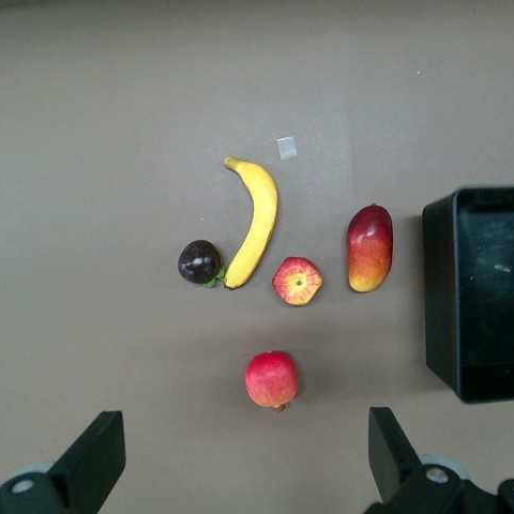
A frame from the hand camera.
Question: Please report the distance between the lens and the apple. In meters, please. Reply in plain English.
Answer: That's 0.563m.

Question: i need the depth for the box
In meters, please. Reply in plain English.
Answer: Close to 0.523m.

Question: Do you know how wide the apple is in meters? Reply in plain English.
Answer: Around 0.059m across.

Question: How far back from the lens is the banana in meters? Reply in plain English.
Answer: Somewhere near 0.583m.

